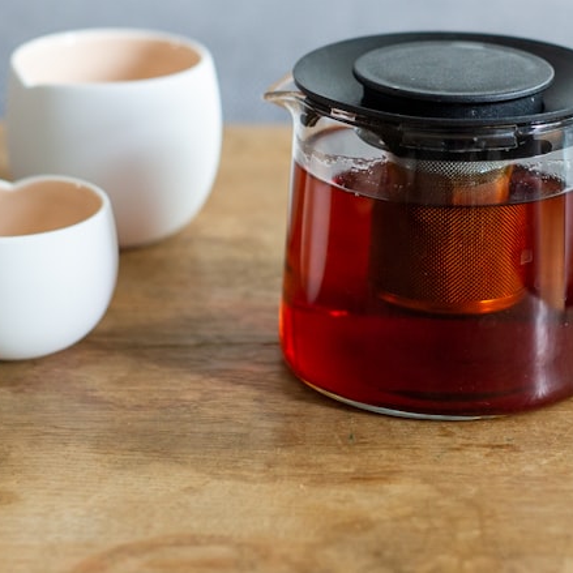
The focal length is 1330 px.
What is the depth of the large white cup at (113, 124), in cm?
68.3
